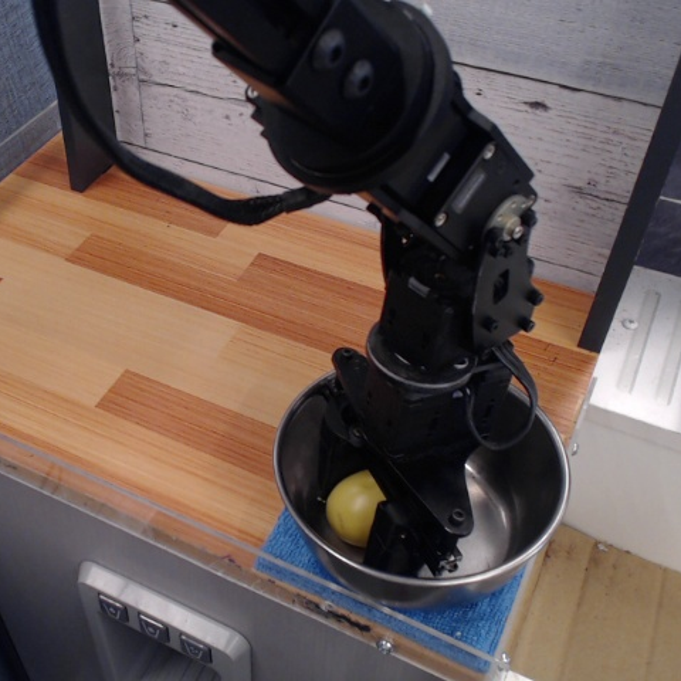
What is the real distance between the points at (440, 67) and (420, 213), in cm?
5.2
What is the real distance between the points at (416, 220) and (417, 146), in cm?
4.0
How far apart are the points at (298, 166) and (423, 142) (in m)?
0.03
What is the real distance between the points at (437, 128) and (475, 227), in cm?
6.1
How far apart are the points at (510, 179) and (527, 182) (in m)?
0.01
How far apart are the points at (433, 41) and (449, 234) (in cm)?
6.2
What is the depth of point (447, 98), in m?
0.20
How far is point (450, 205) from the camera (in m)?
0.24
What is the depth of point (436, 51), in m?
0.20
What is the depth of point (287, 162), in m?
0.22
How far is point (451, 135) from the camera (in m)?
0.23
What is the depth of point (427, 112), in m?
0.20
